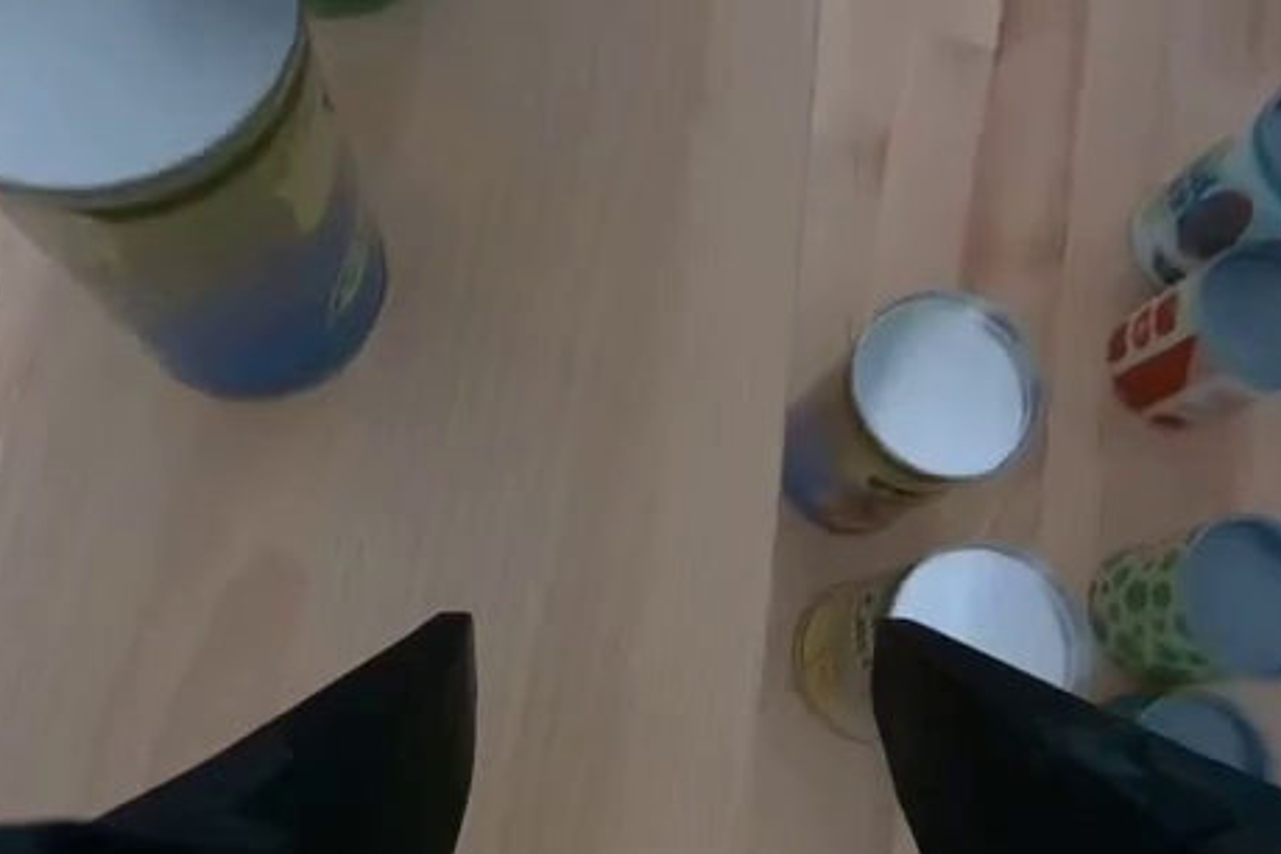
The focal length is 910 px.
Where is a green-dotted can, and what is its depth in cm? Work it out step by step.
Location: (1209, 601)
Opposite edges: (1205, 525), (1217, 680)
Size in the image = sqrt((1217 - 1205)^2 + (680 - 525)^2) = 155 px
Real size: about 5.9 cm
Depth = focal length * real size / size in the image = 910 * 5.9 / 155 = 34.6 cm
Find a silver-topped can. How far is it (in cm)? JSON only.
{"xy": [975, 590], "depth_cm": 28.9}
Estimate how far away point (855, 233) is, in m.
0.419
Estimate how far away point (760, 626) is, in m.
0.230
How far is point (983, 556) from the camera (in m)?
0.291
